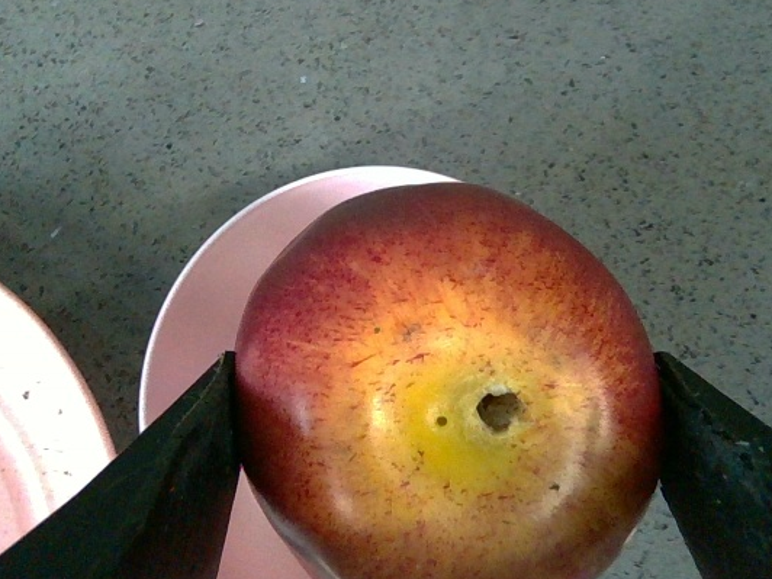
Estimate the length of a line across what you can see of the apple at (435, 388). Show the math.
Real span ≈ 6.5 cm
Opposite edges: (237, 388), (658, 388)
Apparent span = 658 - 237 = 421 px
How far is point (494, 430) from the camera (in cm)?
8.0
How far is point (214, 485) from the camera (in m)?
0.09
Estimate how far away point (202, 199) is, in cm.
20.4
